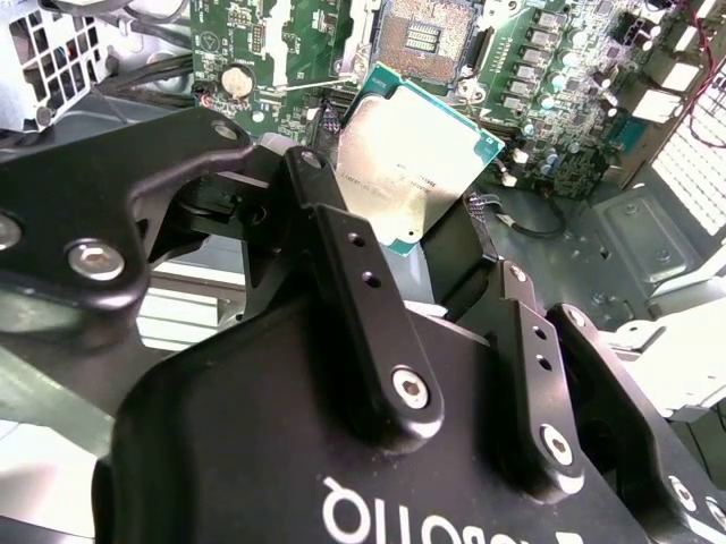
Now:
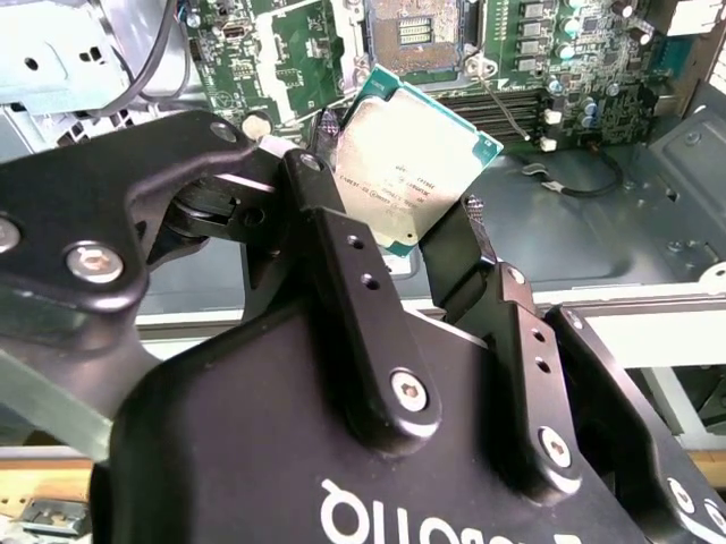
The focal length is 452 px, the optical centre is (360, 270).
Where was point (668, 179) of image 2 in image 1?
[604, 239]
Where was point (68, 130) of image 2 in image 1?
[24, 17]
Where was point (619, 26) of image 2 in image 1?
[594, 94]
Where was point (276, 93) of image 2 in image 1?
[276, 56]
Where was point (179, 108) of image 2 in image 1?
[155, 35]
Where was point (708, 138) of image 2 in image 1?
[643, 213]
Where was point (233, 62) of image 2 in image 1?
[231, 6]
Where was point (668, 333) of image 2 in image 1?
hidden
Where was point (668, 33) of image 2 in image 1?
[633, 113]
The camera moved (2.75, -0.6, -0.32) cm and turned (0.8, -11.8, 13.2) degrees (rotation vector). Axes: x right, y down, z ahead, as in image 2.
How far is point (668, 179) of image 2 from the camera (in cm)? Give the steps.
Match in image 1: (604, 239)
Lens distortion: small
Corrected for the turn = (604, 239) rotated by (-0.8, 11.8, -13.2) degrees = (724, 167)
Shift in x = 724 - 668 = 56 px
Pixels from centre = 724 - 360 = 364 px
Depth = (focal length * move right - pixels from centre * move ahead) / shift = (452 * 2.75 - 364 * (-0.32)) / 56 = (1243 - (-116.48)) / 56 = 1359.48 / 56 = 24.3 cm
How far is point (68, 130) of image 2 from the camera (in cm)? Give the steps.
Match in image 1: (24, 17)
Lens distortion: small
Corrected for the turn = (24, 17) rotated by (-0.8, 11.8, -13.2) degrees = (112, 119)
Shift in x = 112 - 68 = 44 px
Pixels from centre = 112 - 360 = -248 px
Depth = (focal length * move right - pixels from centre * move ahead) / shift = (452 * 2.75 - (-248) * (-0.32)) / 44 = (1243 - 79.36) / 44 = 1163.64 / 44 = 26.4 cm
